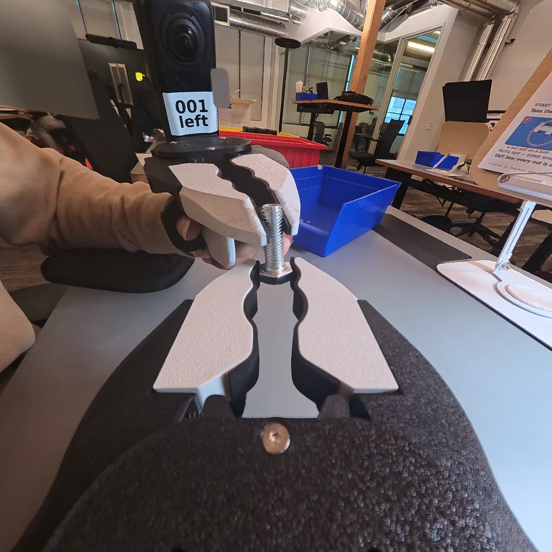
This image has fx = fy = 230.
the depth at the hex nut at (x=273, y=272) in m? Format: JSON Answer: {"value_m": 0.117}
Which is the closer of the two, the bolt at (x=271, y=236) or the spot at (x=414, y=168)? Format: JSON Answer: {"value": "bolt at (x=271, y=236)"}
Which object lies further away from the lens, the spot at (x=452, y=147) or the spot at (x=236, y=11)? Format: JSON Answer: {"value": "spot at (x=236, y=11)"}
